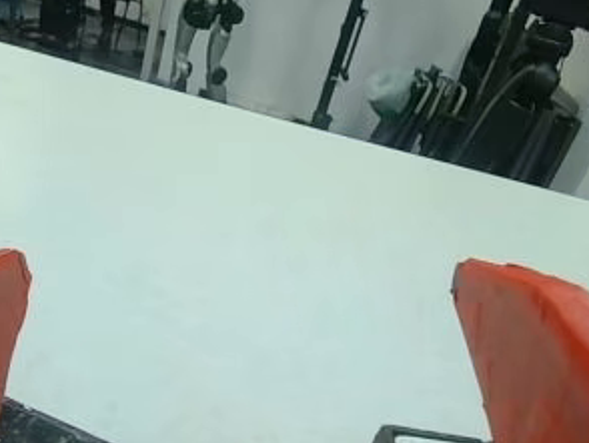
**What's the z-distance of the spot at pixel (91,27) from the camera (meters)? No need to be exact. Return JSON.**
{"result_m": 3.40}

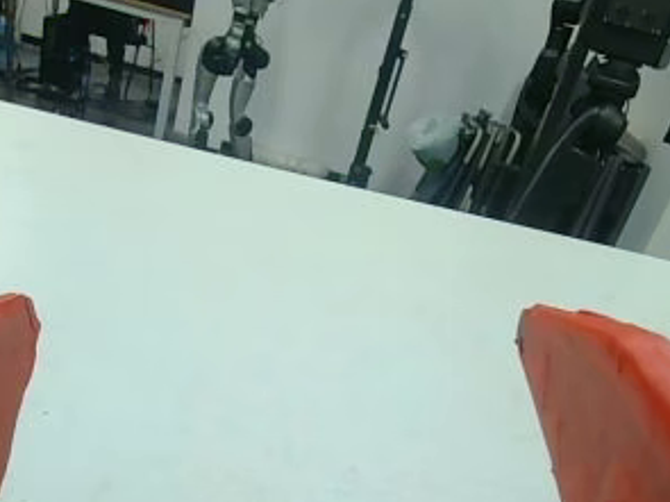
**What's the z-distance of the spot at pixel (323,37) from the camera (meters)? No need to be exact. Return JSON.**
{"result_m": 3.30}

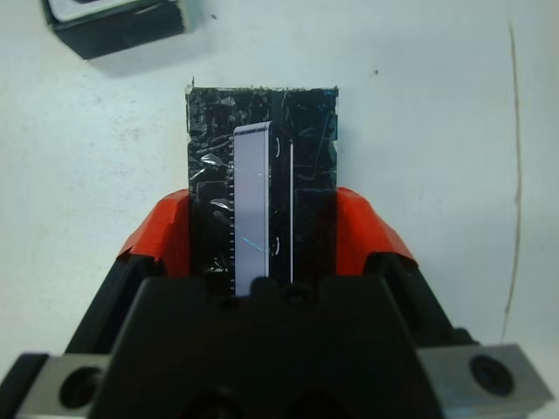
**What's the z-distance of the spot at pixel (180,303) from the camera (meters)? No need to be exact. Return JSON.**
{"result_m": 0.05}

